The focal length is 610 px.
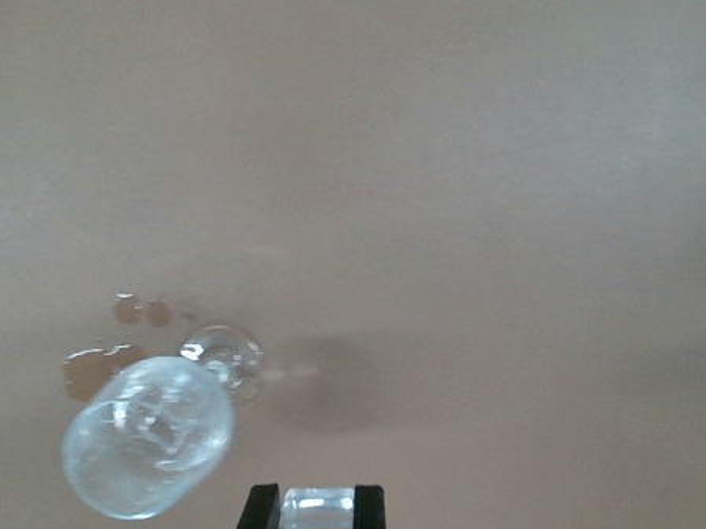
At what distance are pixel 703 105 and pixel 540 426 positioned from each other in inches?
10.92

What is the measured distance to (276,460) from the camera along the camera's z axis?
0.494 m

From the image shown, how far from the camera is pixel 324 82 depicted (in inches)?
18.50

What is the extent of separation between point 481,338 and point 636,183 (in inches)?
6.63

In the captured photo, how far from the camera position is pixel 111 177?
48.0 centimetres

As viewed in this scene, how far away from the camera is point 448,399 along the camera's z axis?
19.09 inches

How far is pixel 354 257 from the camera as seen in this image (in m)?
0.479

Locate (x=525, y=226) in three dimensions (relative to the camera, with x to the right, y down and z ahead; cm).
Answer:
(13.4, -2.9, 47.3)

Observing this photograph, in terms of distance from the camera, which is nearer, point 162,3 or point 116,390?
point 116,390

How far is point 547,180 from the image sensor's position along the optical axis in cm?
47.0

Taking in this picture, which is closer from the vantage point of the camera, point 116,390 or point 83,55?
point 116,390

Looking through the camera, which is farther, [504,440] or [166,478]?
[504,440]

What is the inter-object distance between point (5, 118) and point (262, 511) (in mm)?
456

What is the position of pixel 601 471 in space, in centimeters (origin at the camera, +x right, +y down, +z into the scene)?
(20.4, 17.0, 48.5)

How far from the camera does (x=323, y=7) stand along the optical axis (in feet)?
1.529

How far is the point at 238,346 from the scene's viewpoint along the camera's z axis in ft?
1.594

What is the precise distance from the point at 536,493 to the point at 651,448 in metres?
0.101

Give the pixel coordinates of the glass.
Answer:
[151, 439]
